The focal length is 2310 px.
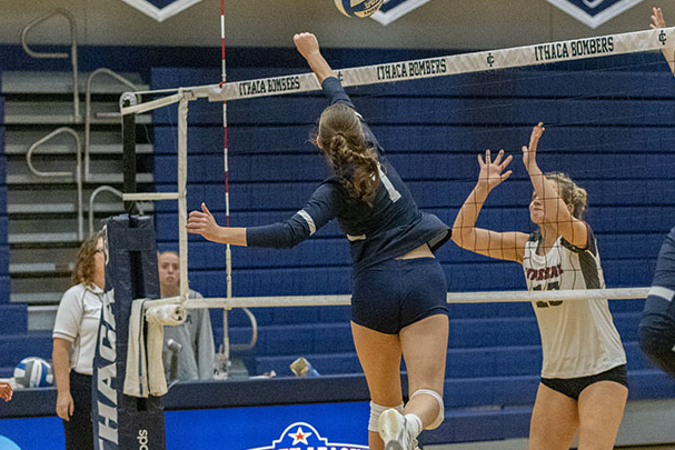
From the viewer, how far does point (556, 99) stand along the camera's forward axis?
23031mm

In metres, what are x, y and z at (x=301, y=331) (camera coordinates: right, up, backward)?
(-0.33, -1.00, -21.65)

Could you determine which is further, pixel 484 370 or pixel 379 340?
pixel 484 370

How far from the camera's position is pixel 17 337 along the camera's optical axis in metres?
19.9

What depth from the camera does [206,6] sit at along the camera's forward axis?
22628mm

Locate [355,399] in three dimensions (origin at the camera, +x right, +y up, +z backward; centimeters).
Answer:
(11, -112, -1482)

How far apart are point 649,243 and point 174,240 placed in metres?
4.98

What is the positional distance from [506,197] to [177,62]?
346 centimetres

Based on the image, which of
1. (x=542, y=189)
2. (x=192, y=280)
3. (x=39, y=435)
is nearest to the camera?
(x=542, y=189)

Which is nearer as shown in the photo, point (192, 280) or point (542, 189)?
point (542, 189)

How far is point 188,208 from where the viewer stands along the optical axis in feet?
69.4

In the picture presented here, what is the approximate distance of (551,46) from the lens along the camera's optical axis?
10379 mm

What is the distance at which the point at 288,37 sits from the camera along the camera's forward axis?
2296cm

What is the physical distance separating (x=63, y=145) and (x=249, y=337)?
2614mm

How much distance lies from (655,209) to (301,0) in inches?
165

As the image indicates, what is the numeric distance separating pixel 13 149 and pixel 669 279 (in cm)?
1694

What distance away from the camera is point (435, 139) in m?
22.8

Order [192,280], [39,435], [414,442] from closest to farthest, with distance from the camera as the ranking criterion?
[414,442] → [39,435] → [192,280]

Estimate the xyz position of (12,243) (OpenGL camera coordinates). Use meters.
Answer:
(-3.04, -0.18, -21.64)

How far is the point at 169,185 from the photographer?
70.5 feet

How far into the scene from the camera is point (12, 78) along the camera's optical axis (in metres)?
21.7

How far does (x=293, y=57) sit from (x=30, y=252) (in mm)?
3233

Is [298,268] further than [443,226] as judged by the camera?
Yes
